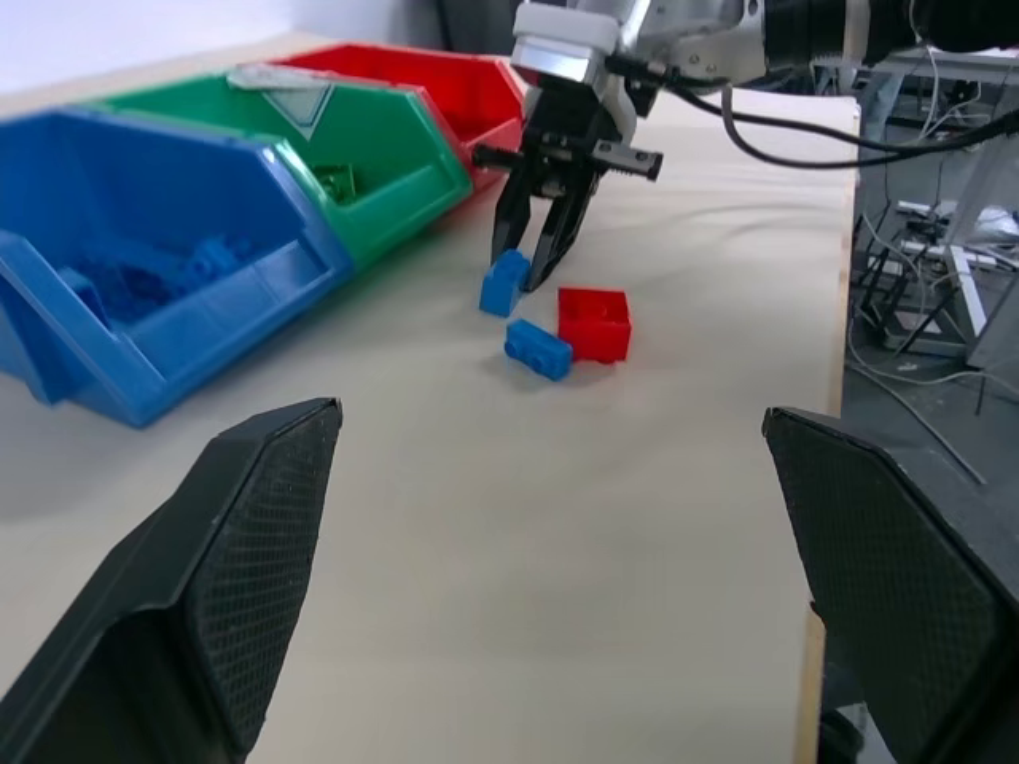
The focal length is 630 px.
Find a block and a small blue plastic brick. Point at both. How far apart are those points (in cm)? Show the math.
Block: pixel (596, 327), depth ~ 26.4 cm
Small blue plastic brick: pixel (532, 346), depth ~ 26.6 cm
Offset in the image plane ~ 2.8 cm
Depth offset = 26.6 - 26.4 = 0.2 cm
Distance = sqrt(offset in the image plane**2 + depth offset**2) = sqrt(2.8**2 + 0.2**2) = 2.8 cm
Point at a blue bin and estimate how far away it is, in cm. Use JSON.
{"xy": [161, 245], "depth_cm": 31.9}
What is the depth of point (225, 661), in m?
0.062
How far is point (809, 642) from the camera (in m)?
0.167
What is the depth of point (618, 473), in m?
0.219
